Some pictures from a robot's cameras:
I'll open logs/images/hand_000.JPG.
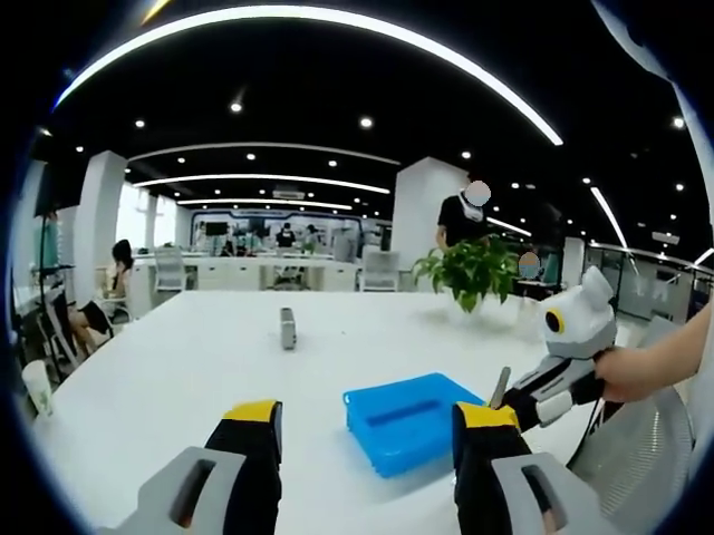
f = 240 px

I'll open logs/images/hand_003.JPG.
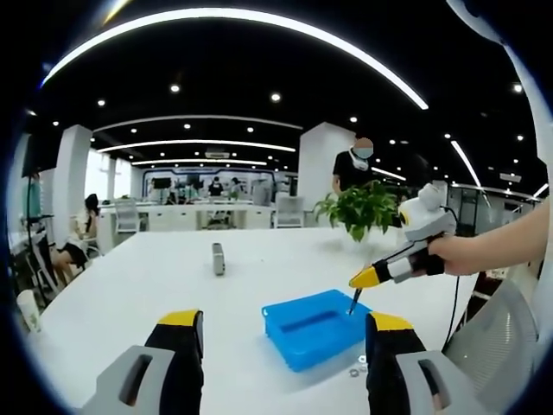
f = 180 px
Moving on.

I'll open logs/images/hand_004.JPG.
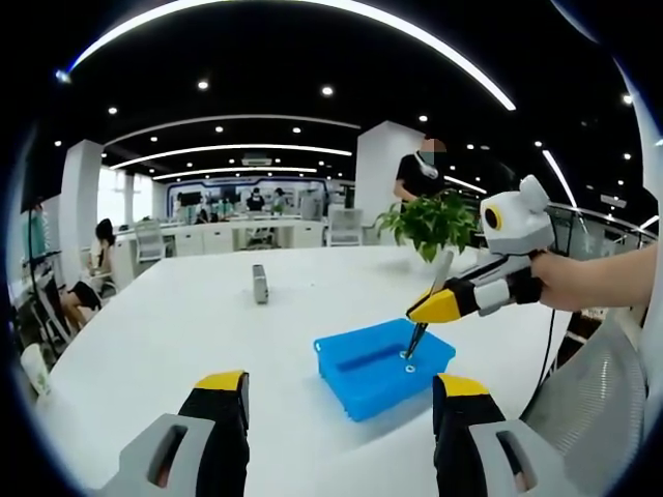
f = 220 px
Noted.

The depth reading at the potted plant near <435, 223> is 0.7 m.
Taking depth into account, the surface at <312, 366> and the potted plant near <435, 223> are 0.6 m apart.
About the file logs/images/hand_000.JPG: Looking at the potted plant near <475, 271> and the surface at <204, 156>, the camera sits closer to the potted plant near <475, 271>.
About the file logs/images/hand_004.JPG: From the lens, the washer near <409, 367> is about 0.3 m away.
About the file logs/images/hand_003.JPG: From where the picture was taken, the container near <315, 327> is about 0.3 m away.
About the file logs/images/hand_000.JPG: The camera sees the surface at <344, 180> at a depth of 4.9 m.
